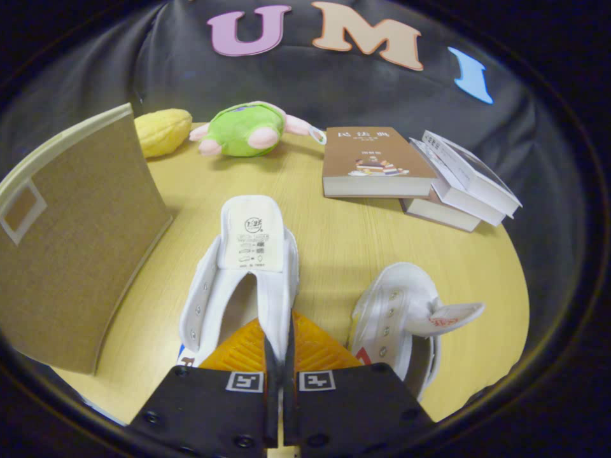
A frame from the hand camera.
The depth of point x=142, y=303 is 5.9 inches.
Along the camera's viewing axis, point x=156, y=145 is 12.2 inches out.
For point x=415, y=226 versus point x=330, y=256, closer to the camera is point x=330, y=256.
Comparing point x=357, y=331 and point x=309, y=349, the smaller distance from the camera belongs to point x=309, y=349.
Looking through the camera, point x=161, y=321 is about 5.7 inches away.
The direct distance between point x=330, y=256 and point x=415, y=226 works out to 6.3 inches.
